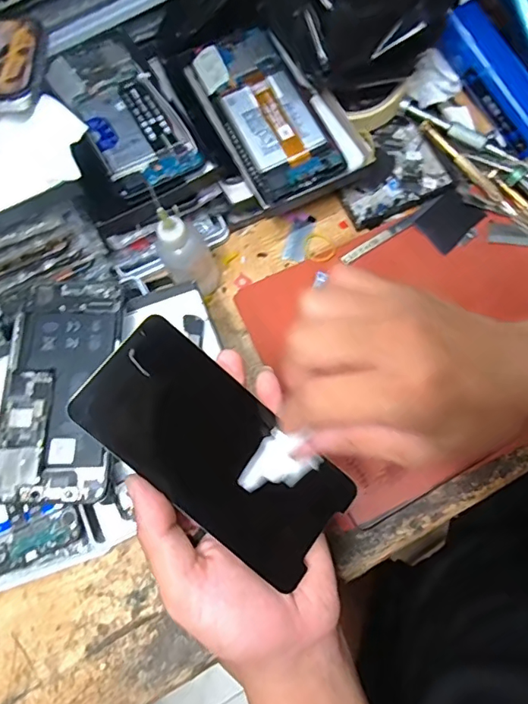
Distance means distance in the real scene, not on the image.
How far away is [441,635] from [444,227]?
33.6 cm

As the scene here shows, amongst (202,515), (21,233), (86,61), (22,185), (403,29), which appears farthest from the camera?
(86,61)

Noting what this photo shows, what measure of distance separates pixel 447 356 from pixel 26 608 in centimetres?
33.6

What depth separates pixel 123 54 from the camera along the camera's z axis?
0.41 meters

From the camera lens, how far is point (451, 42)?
400mm

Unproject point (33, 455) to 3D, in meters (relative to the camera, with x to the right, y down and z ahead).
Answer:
(-0.149, 0.067, 0.321)

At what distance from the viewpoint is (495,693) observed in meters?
0.31

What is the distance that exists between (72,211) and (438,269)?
289 millimetres

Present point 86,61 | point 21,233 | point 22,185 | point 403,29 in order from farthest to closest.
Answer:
point 86,61 → point 403,29 → point 21,233 → point 22,185

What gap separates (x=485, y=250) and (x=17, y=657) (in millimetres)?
463

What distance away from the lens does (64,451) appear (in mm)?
323

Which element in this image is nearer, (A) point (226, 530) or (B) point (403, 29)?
(A) point (226, 530)

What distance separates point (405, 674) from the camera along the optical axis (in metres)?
0.40

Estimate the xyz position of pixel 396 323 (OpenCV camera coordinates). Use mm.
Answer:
(60, -13, 225)

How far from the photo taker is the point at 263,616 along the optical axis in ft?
0.79

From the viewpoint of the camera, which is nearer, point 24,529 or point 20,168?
point 20,168

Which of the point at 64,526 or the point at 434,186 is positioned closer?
the point at 64,526

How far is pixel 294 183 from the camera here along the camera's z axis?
0.38m

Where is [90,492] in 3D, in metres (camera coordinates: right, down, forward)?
(-0.110, 0.090, 0.316)

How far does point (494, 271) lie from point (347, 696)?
319 millimetres

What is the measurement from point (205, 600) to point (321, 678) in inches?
3.13

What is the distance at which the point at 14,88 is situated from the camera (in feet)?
0.99

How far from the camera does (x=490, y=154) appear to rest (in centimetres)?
41.7
